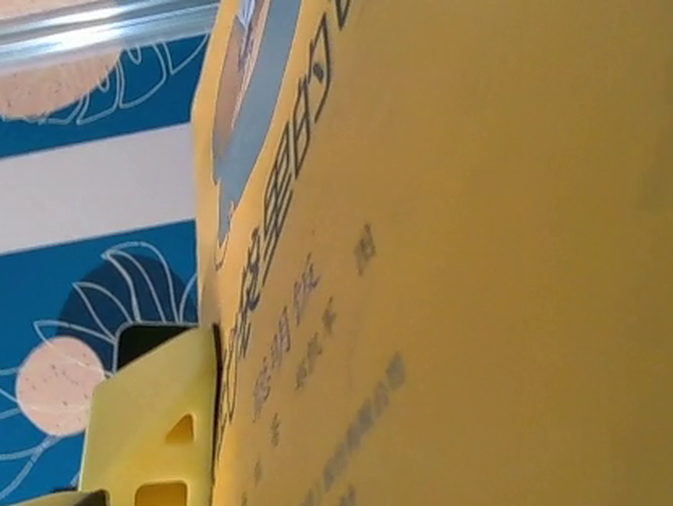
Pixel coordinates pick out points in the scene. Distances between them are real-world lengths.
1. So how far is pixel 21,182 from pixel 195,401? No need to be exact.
Best guess: 0.67 metres.
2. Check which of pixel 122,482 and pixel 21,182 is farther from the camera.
Pixel 21,182 lies farther out.
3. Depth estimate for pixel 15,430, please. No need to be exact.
Around 0.65 metres.
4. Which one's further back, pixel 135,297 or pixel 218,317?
Pixel 135,297 is the farther one.
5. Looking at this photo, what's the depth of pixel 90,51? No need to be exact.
Around 0.71 metres.
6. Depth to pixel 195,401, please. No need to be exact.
0.11 metres.
